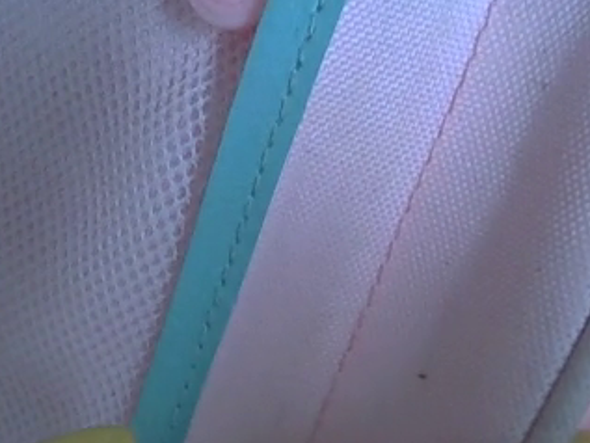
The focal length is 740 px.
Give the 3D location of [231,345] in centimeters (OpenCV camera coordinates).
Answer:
(-0.9, 1.7, 10.2)

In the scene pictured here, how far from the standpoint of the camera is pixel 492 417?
97 mm

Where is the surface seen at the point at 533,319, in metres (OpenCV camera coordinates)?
(0.031, 0.012, 0.093)

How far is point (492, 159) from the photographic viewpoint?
95 mm

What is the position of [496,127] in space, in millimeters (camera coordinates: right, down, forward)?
(26, -12, 94)

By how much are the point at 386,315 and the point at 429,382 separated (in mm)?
11

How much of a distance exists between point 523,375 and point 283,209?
0.038 metres

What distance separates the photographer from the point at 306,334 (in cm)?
10.3

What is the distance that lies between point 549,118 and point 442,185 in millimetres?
16

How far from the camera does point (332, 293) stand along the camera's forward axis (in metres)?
0.101

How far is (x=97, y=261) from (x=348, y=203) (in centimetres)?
3.5

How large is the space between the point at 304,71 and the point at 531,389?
0.164ft

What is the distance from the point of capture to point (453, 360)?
9.9cm

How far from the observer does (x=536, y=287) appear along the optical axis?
9.3cm

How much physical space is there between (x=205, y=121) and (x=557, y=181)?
4.6 centimetres

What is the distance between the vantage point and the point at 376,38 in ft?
0.303

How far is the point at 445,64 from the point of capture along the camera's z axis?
9.3 centimetres

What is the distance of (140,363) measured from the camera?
104 millimetres
